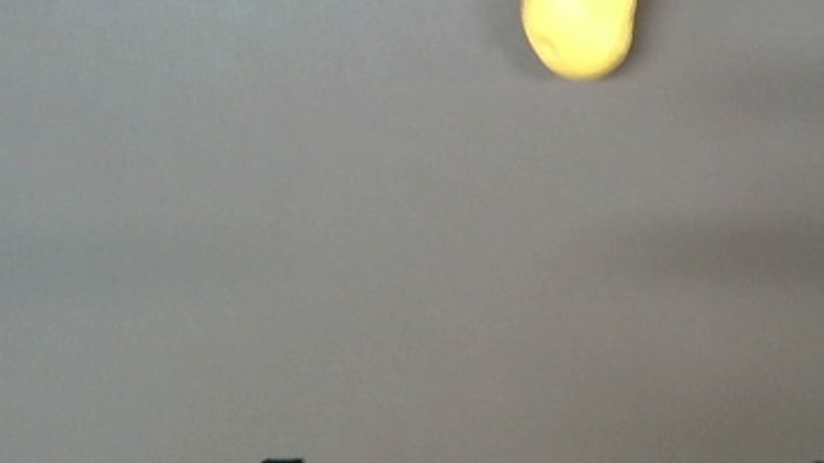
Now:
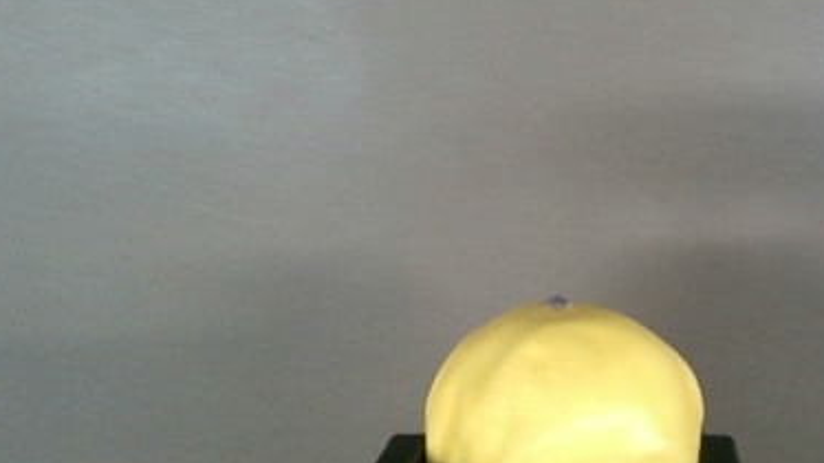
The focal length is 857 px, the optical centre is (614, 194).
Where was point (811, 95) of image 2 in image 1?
out of view
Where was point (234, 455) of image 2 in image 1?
[693, 69]
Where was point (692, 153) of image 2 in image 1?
out of view
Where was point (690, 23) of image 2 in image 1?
out of view
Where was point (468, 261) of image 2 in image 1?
out of view
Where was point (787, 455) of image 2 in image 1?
out of view
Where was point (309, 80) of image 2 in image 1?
out of view
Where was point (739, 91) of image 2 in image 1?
out of view
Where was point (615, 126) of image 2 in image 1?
out of view
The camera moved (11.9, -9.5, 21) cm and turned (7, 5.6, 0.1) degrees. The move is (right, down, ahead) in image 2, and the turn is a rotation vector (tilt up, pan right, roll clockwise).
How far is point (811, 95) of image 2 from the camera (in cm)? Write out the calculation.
Same point in image 1: out of view, so can't triangulate
Estimated depth ~ 27.5 cm
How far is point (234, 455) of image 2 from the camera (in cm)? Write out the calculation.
Same point in image 1: (693, 69)
Lens distortion: small
Corrected for the turn = (693, 69) rotated by (-7, -5.6, -0.1) degrees = (608, 175)
Disparity in x = 608 - 234 = 374 px
Pixels from centre = 608 - 614 = -6 px
Depth = (focal length * move right - pixels from centre * move ahead) / disparity = (857 * 11.9 - (-6) * 21) / 374 = (10198.3 - (-126)) / 374 = 10324.3 / 374 = 27.6 cm
